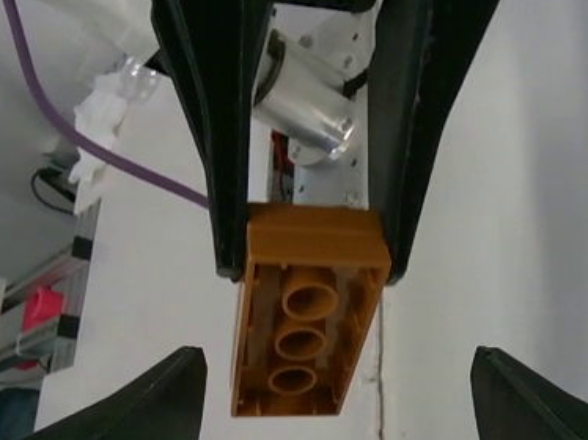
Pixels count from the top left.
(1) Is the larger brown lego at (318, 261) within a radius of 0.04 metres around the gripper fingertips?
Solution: Yep.
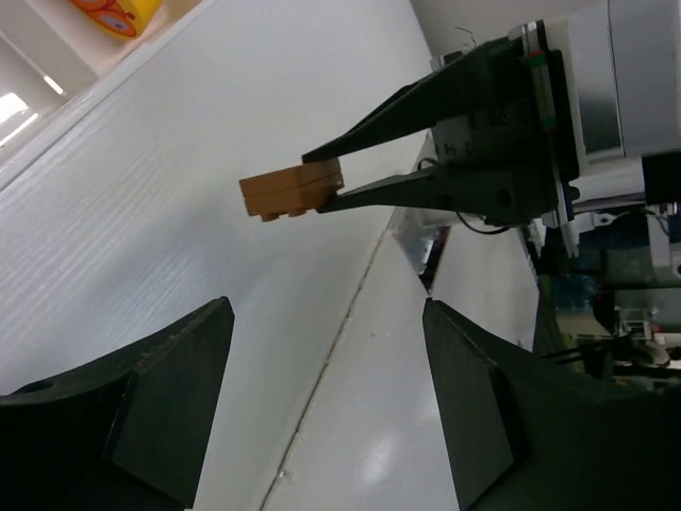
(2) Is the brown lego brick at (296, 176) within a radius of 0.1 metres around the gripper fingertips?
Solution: Yep.
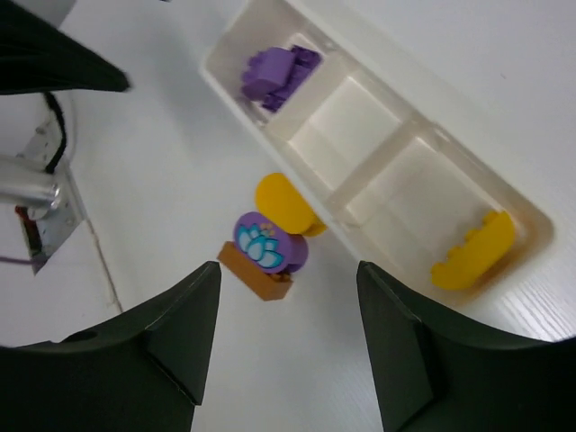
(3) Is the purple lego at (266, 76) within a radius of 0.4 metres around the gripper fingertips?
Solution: Yep.
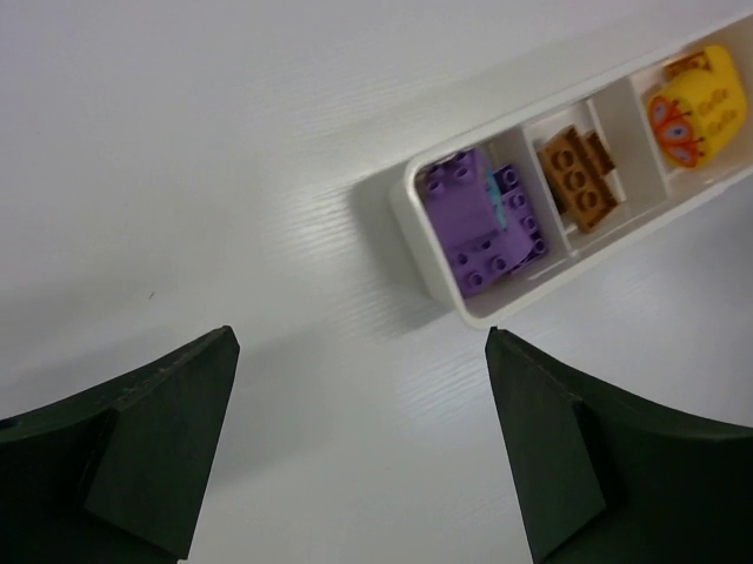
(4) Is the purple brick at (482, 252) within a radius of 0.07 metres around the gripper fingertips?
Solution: Nope.
